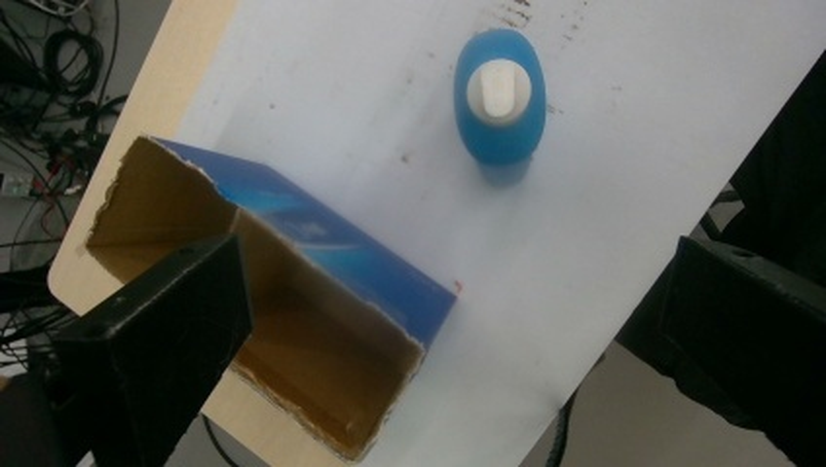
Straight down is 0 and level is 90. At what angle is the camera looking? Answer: 12°
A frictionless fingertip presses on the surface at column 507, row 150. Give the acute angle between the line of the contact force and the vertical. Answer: 61°
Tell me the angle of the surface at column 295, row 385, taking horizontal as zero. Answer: 82°
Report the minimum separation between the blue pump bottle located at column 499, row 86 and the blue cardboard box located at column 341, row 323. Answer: 10 centimeters
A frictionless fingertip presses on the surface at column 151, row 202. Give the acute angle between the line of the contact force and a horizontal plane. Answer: 1°
